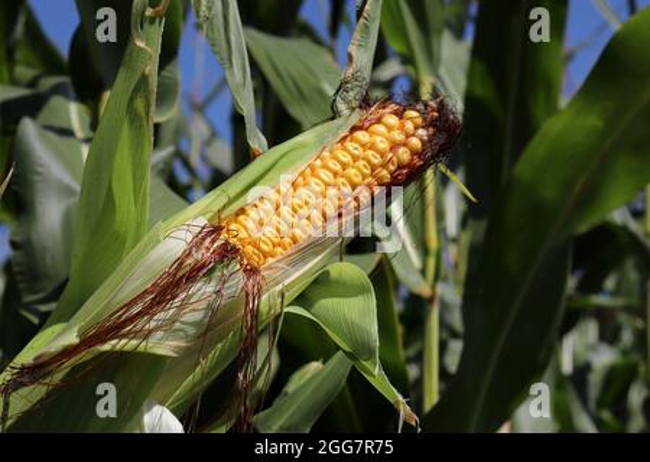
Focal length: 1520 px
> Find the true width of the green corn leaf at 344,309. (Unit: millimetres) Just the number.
37
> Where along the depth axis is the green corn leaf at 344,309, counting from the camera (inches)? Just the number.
35.6
